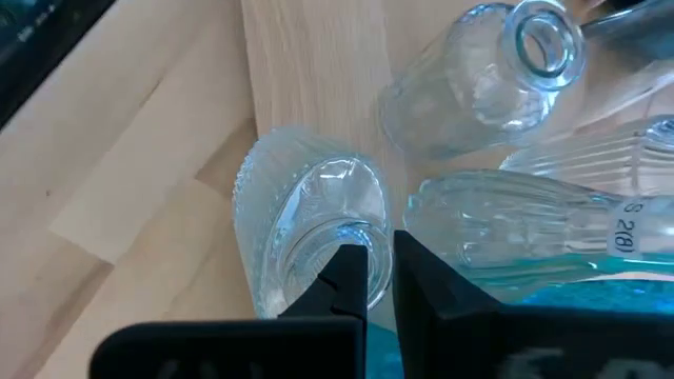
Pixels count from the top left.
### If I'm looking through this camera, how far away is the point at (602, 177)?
159 millimeters

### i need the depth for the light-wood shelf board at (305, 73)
204 millimeters

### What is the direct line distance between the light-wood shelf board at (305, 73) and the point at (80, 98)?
141 millimeters

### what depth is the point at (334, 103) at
208 millimeters

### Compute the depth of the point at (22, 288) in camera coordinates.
195 millimeters

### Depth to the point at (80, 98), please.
210 millimeters

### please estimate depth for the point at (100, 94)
213 millimeters

